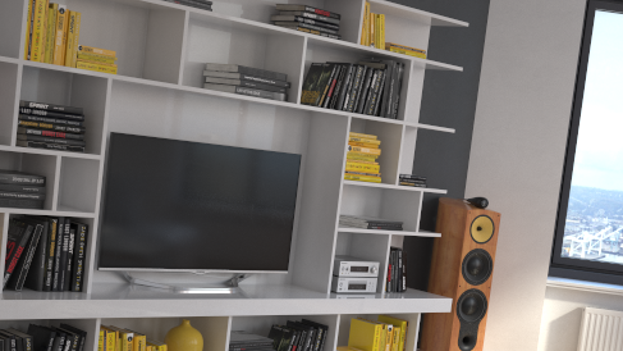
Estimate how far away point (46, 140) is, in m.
4.811
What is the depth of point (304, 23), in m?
5.770
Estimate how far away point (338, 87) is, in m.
5.908
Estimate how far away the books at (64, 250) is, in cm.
495.0
